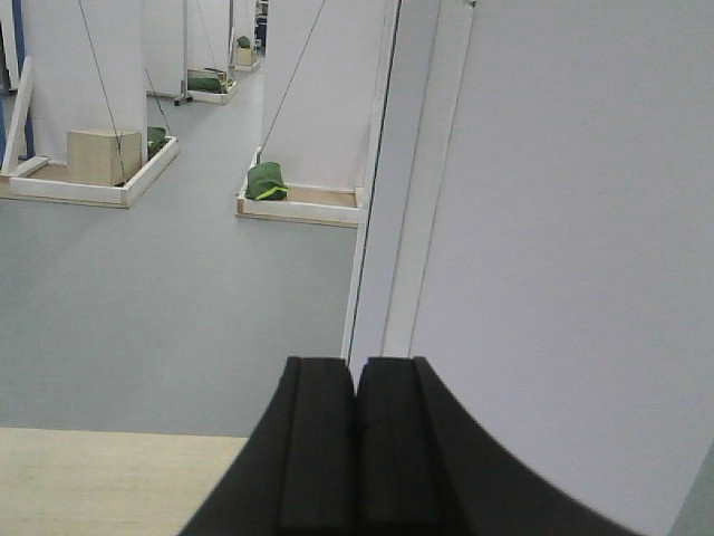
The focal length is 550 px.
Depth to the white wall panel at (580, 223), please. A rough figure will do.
54 cm.
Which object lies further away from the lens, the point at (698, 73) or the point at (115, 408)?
The point at (115, 408).
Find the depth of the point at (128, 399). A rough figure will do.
145 cm.
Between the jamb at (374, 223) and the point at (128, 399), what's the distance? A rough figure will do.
120 cm.
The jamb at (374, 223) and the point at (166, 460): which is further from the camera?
The point at (166, 460).
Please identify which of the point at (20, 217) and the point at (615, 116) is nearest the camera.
The point at (615, 116).
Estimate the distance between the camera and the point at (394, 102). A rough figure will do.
48 cm.
